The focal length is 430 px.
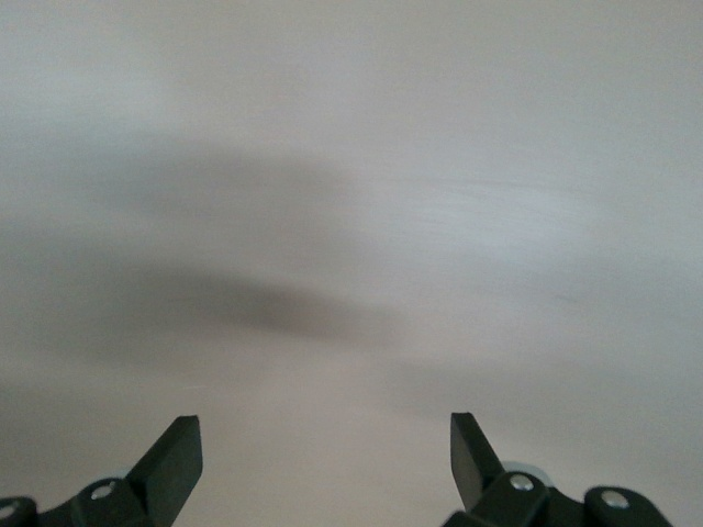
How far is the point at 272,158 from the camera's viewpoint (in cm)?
24.6

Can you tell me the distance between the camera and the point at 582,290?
0.267 meters

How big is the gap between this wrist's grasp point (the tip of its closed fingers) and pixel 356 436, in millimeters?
129

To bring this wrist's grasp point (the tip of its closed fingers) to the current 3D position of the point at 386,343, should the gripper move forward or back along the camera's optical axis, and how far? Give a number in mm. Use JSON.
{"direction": "forward", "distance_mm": 105}

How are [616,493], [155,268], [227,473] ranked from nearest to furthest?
[616,493] < [155,268] < [227,473]

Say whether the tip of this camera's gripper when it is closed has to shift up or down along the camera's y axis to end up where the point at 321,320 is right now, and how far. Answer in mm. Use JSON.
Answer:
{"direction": "up", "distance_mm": 26}

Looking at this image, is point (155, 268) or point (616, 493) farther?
point (155, 268)

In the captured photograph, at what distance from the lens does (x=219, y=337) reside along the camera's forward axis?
0.264 m

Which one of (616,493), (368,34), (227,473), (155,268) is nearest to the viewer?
(616,493)

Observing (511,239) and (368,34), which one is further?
(511,239)

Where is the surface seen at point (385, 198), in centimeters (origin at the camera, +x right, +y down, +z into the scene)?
(1.8, -4.0, 25.2)

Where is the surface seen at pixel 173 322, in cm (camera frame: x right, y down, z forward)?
(-11.2, 3.5, 26.1)

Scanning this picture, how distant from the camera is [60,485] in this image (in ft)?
0.913

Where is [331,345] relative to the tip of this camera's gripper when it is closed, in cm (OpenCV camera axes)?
(-0.4, -0.9, 10.4)

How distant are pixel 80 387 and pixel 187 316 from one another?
0.278 ft

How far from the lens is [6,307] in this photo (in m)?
0.256

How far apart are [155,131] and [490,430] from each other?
280 millimetres

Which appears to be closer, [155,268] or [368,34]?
[368,34]

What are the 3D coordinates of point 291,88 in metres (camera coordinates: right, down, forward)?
(-0.035, -0.100, 0.239)

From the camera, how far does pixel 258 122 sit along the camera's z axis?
0.242 metres

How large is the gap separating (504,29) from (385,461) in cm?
27.7

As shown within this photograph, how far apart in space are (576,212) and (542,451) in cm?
16.2

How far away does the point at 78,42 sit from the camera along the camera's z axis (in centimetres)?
23.1

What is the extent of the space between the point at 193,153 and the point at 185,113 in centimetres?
2.2

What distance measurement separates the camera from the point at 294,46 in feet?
0.770

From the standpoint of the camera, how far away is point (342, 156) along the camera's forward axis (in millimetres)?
247

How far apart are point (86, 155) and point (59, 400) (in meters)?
0.155
